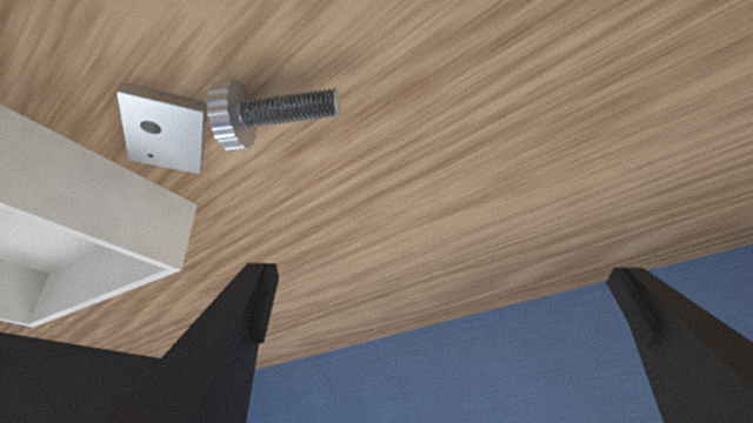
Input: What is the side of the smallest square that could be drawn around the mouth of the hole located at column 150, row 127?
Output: 12mm
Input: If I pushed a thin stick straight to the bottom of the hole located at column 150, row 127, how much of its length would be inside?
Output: 6mm
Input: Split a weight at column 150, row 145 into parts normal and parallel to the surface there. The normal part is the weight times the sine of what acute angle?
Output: 90 deg
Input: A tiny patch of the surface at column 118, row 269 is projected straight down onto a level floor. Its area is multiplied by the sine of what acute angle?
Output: 0 deg
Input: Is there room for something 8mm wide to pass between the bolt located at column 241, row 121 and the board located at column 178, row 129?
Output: Yes
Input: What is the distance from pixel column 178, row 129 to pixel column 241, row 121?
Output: 58mm
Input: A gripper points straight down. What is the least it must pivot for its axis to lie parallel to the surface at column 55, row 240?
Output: 90 deg
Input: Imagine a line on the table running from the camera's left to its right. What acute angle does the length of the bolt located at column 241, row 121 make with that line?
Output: 9 deg
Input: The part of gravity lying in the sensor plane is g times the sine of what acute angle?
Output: 58 deg
